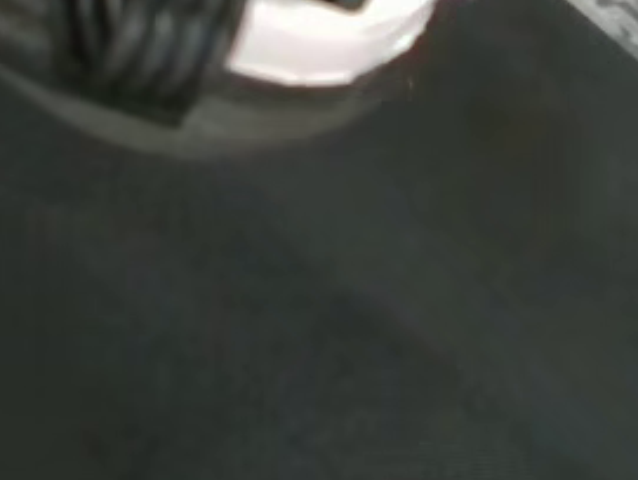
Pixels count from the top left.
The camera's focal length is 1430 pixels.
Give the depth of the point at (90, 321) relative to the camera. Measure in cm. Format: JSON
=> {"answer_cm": 24.4}
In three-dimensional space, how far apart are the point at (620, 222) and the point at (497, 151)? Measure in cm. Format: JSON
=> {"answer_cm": 3.2}
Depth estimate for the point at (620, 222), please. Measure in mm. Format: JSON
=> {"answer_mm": 294}
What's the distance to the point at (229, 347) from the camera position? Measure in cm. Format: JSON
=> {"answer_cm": 25.4}
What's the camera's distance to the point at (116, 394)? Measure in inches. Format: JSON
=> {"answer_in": 9.6}
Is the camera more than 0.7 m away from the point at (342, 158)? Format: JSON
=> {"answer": false}
